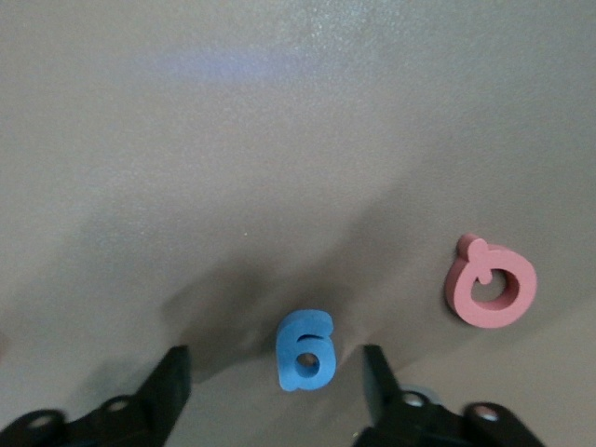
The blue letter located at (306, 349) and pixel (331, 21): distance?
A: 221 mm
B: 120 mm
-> B
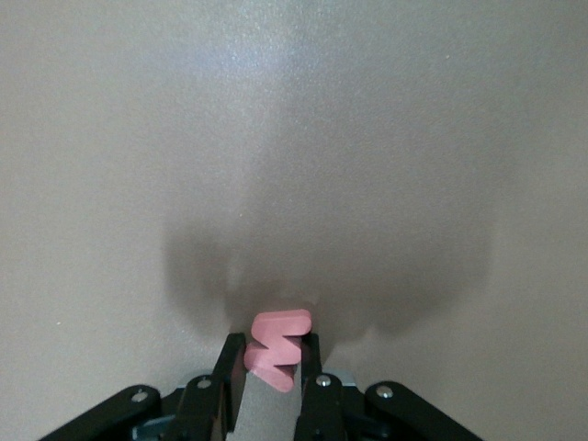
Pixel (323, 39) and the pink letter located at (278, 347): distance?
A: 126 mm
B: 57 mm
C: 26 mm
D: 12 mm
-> A
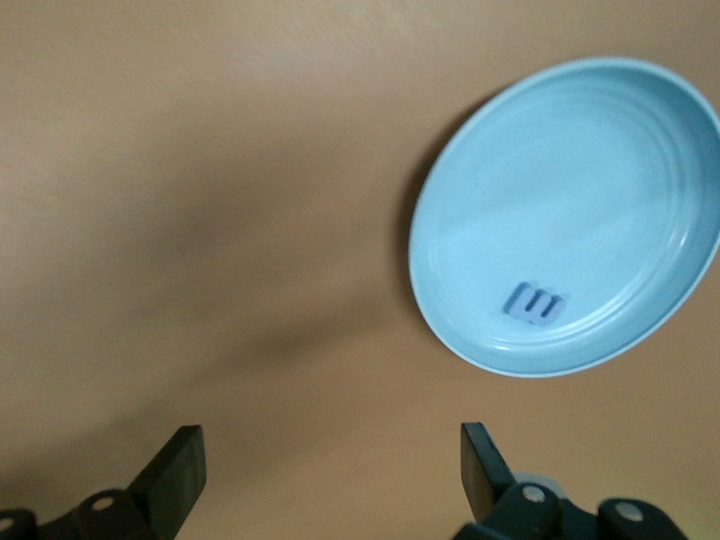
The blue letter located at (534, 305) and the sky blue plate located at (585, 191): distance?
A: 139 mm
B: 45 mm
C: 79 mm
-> C
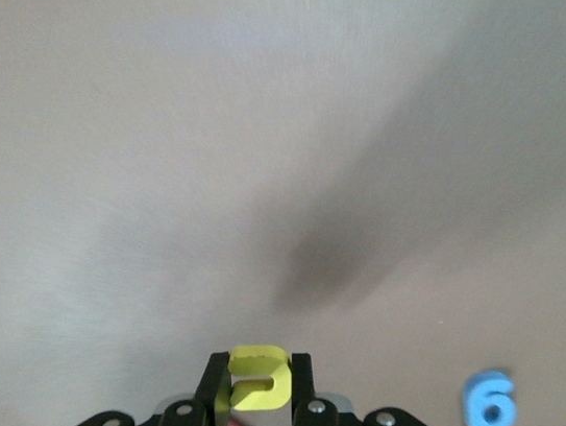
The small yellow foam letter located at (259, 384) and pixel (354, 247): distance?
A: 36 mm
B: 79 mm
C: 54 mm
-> B
